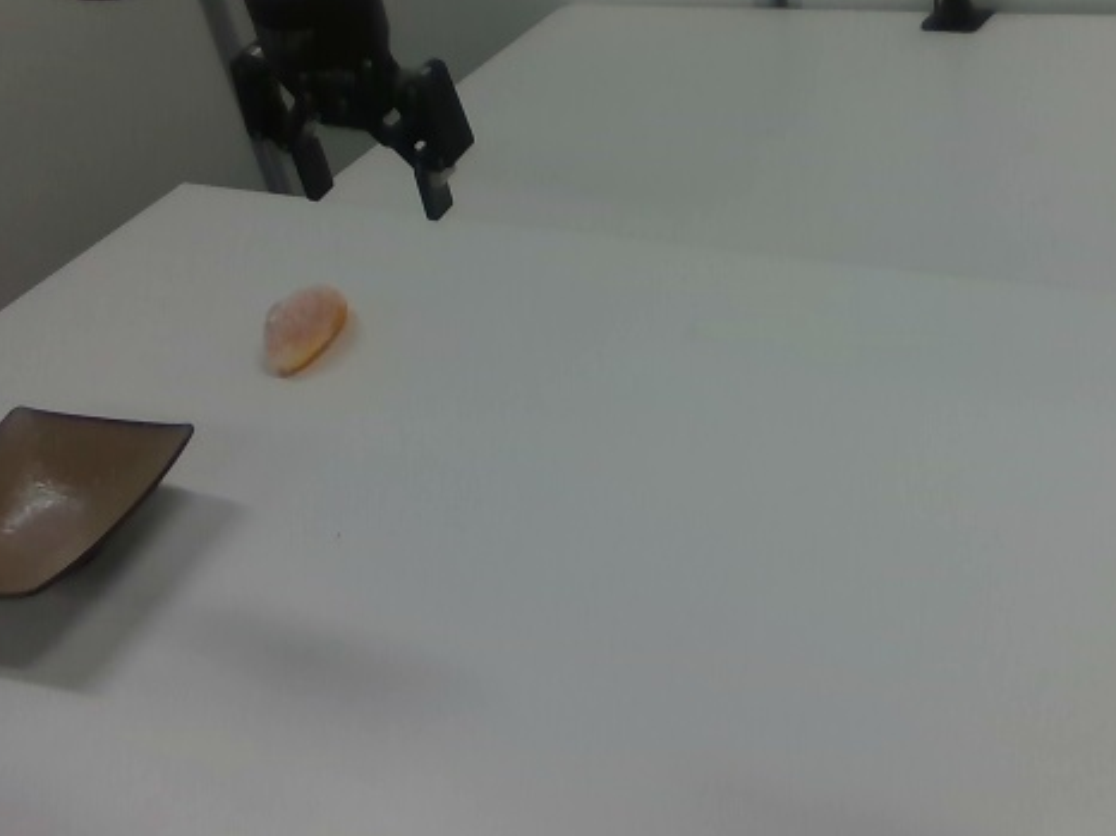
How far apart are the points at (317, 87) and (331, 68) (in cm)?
4.5
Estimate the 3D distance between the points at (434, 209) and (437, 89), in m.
0.084
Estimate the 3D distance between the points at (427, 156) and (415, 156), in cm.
0.7
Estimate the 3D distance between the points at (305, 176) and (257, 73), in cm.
7.3
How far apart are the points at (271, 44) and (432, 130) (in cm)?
10.2
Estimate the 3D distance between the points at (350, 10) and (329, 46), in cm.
2.4
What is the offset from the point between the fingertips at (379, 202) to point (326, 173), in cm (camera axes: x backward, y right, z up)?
-1.6, -3.7, 2.0
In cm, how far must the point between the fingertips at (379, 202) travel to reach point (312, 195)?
4.5
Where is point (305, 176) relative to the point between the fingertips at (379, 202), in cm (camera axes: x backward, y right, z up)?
0.2, -4.7, 1.7
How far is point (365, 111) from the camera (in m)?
0.856
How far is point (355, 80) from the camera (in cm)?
85.0
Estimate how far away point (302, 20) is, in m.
0.806
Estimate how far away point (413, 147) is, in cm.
86.7
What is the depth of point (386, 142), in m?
0.864
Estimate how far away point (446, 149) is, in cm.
85.4
